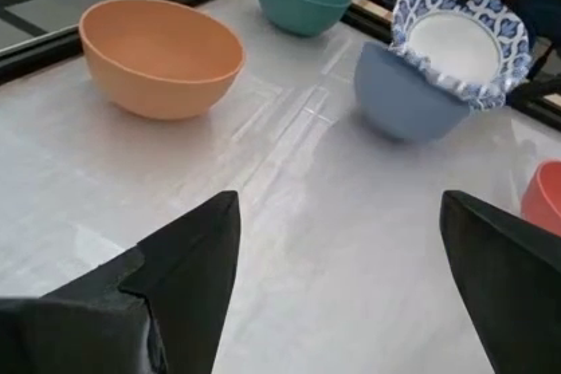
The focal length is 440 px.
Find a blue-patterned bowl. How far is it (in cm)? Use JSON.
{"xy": [458, 43], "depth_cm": 54.7}
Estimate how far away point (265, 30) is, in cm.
67.1
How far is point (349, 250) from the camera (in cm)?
37.4
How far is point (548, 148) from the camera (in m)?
0.700
